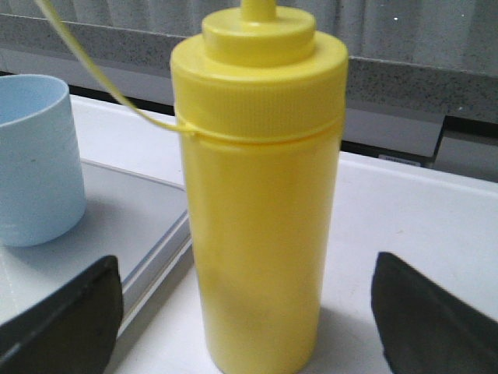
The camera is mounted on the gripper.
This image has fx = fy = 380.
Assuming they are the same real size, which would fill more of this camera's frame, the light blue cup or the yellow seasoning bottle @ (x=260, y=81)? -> The yellow seasoning bottle
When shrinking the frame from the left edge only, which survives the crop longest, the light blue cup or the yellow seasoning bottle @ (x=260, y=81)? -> The yellow seasoning bottle
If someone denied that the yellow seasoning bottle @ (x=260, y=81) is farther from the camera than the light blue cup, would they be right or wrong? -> Right
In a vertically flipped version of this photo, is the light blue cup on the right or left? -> Left
